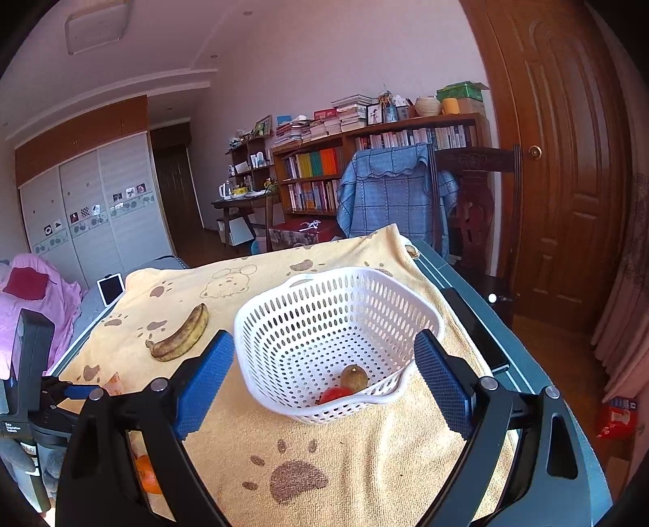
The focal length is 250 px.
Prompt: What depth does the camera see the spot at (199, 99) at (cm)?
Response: 337.2 centimeters

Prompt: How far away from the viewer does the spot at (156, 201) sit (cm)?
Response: 296.2 centimeters

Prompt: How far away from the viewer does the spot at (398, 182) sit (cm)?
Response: 108.3 centimeters

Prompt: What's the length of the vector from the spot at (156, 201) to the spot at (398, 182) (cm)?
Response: 337.1 centimeters

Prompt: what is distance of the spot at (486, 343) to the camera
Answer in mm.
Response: 227 millimeters

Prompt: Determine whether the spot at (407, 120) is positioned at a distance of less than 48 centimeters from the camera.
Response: Nope

